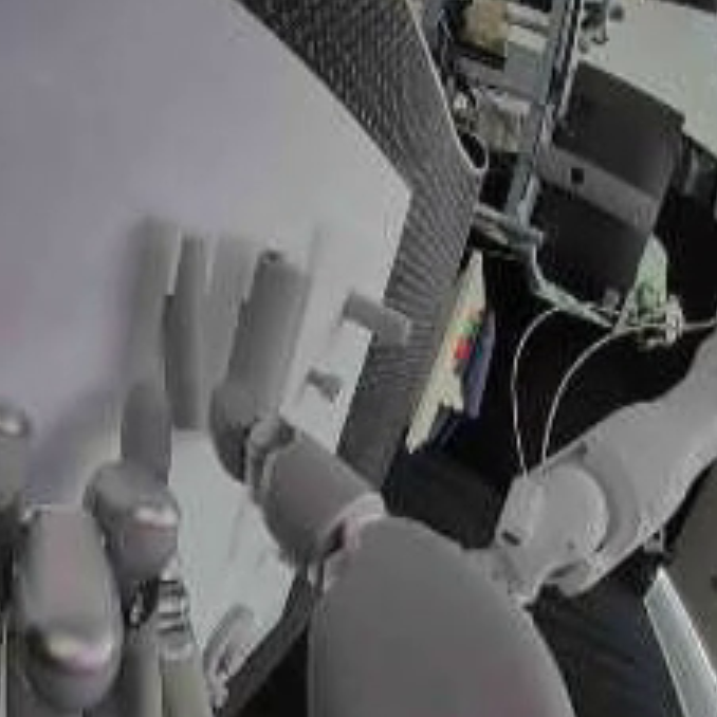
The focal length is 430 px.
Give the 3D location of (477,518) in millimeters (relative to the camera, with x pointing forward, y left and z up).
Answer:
(1819, -541, -527)

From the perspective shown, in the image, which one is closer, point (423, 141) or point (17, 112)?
point (17, 112)

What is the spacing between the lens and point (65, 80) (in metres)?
0.08

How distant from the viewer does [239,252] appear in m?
0.17

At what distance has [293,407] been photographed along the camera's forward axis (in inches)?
9.97

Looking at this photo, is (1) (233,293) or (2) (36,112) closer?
(2) (36,112)

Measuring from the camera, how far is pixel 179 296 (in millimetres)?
130

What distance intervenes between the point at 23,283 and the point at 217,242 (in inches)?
2.96

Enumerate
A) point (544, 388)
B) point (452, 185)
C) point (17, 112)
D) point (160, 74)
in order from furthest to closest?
point (544, 388) → point (452, 185) → point (160, 74) → point (17, 112)

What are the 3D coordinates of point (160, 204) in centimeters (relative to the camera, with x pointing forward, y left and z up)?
(12.4, 5.9, 4.2)

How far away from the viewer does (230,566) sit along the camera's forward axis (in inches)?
10.00

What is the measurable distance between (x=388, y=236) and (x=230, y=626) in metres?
0.27

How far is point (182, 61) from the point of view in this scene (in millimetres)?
117

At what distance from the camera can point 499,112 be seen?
1839 mm

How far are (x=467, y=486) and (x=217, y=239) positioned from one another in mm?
1937

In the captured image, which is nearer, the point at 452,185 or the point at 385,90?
the point at 385,90

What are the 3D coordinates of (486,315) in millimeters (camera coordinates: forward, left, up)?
(1813, -535, 156)

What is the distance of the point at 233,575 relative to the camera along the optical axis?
0.26m

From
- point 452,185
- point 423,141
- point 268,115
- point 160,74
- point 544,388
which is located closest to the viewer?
point 160,74

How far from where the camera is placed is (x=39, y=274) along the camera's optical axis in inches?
3.52

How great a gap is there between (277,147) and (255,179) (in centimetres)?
1.7

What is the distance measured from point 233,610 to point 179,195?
250mm
